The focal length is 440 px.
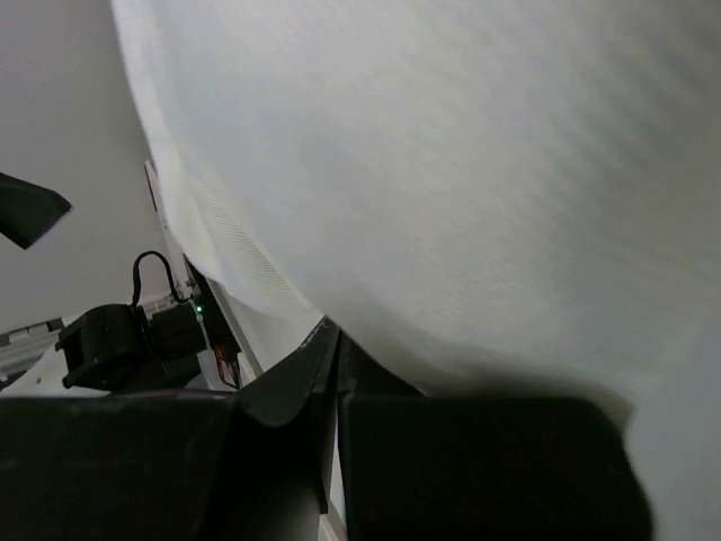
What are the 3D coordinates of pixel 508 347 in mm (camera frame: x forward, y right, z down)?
(70, 24, 11)

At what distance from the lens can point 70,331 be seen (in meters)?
0.489

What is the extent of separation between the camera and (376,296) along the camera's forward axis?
3.50 inches

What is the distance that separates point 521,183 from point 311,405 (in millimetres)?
55

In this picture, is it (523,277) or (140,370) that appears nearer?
(523,277)

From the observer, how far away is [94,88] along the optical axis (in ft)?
1.940

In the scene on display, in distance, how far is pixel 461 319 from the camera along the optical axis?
7.4 centimetres

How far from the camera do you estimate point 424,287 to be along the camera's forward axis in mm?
78

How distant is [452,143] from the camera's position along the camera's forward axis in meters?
0.065

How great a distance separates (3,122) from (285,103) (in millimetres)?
674

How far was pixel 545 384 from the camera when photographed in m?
0.069

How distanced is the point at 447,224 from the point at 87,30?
67.0 cm

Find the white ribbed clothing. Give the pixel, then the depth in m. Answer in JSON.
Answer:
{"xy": [451, 169], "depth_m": 0.067}

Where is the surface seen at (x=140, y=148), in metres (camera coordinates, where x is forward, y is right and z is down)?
(0.670, -0.338, -0.198)

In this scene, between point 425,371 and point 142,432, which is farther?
point 425,371

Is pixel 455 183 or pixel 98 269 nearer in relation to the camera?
pixel 455 183

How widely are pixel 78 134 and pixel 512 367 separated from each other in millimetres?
724

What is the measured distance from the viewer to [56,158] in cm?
62.1
